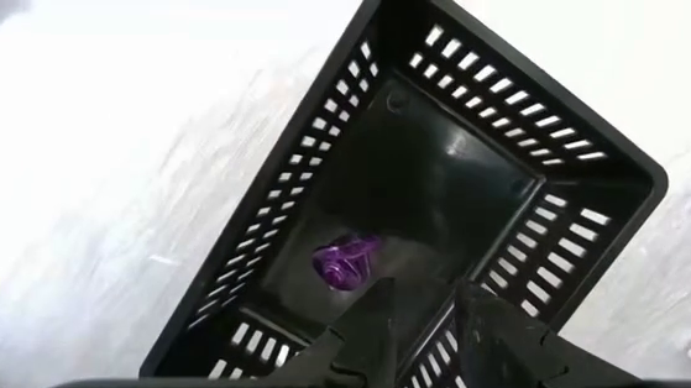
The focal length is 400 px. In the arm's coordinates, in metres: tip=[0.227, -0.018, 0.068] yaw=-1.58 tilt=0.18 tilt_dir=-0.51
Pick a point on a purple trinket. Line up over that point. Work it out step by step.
Purple trinket: pixel (346, 262)
Where the gripper would land: (400, 238)
Offset right in the image ≈ -0.024 m
Offset up in the image ≈ -0.009 m
Image right, in the arm's axes = (cos(yaw), sin(yaw)) = (cos(-1.58), sin(-1.58)) = (-0.009, -1.000)
Image up, in the arm's axes = (-sin(yaw), cos(yaw)) = (1.000, -0.009)
Move = offset right × image right + offset up × image up = -0.024 × (-0.009, -1.000) + (-0.009) × (1.000, -0.009) = (-0.009, 0.024) m
New position = tip + move = (0.227, -0.018) + (-0.009, 0.024) = (0.218, 0.006) m
Length of the move = √((-0.009)² + 0.024²) = 0.026 m
Already lined up (within 0.02 m)? 0.026 ≥ 0.02, so no
